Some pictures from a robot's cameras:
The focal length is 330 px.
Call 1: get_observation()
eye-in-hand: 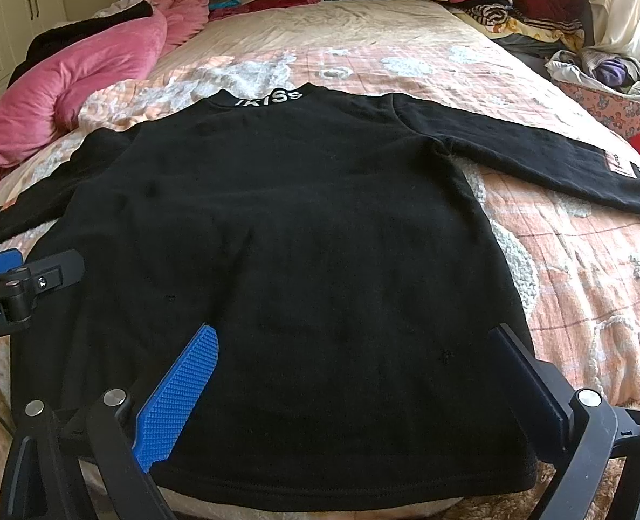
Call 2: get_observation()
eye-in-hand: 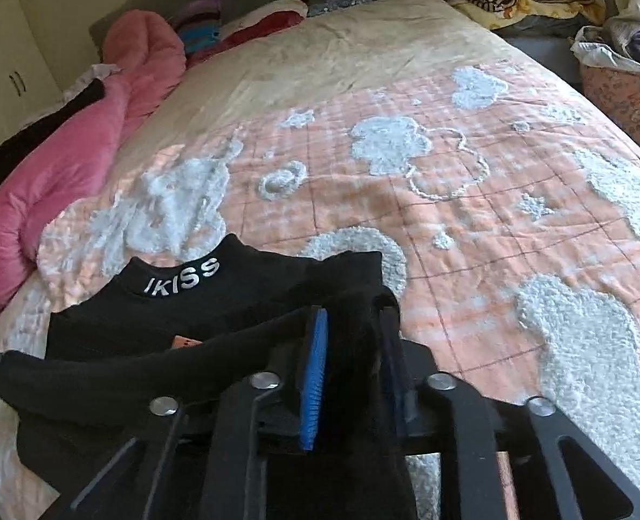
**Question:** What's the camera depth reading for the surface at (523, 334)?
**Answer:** About 179 mm.

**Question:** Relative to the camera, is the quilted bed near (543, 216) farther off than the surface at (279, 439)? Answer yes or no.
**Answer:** Yes.

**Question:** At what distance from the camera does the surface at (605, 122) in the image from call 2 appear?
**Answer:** About 272 mm.

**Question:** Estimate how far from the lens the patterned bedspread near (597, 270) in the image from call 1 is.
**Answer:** About 193 mm.

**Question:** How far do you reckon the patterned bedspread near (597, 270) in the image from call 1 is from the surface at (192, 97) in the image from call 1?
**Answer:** About 607 mm.

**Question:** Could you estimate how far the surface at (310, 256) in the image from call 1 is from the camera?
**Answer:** About 228 mm.

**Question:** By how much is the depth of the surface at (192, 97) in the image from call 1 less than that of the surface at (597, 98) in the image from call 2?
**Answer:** 317 mm.

